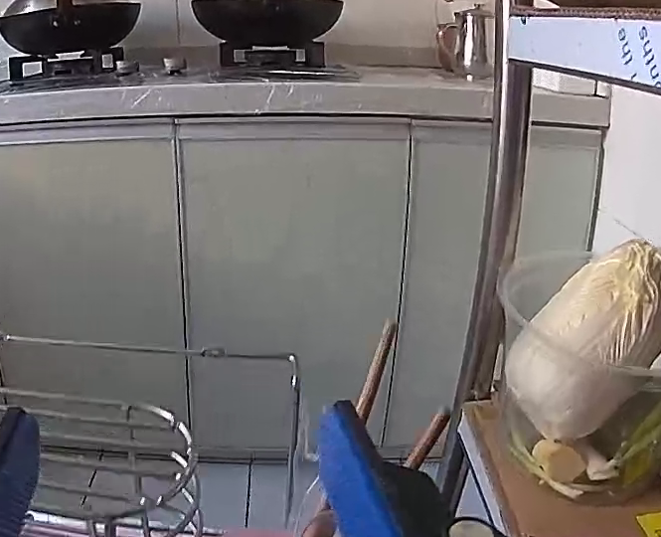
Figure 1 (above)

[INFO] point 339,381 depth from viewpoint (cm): 118
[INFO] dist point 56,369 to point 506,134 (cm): 96
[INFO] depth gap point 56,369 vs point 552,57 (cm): 68
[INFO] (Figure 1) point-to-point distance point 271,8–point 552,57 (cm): 76
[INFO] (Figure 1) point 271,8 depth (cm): 106
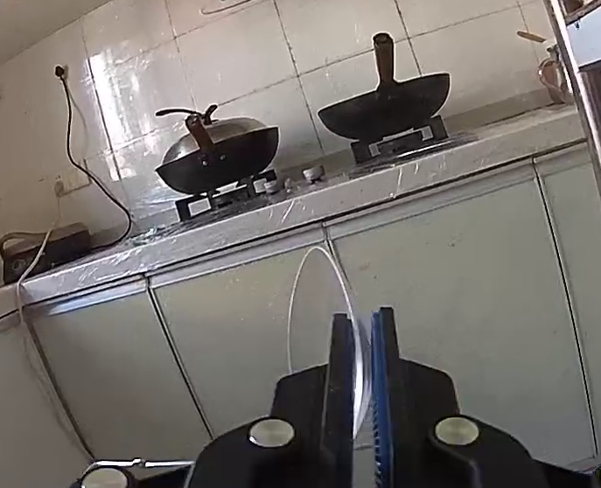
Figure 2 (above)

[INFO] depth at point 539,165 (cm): 87
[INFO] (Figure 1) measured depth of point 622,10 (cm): 32
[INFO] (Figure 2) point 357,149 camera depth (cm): 123
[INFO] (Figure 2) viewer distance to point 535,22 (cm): 129
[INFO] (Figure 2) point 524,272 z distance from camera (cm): 91
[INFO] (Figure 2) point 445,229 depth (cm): 93
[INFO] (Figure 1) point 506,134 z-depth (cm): 55
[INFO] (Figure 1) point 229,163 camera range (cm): 100
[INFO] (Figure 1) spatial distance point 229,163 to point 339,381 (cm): 47
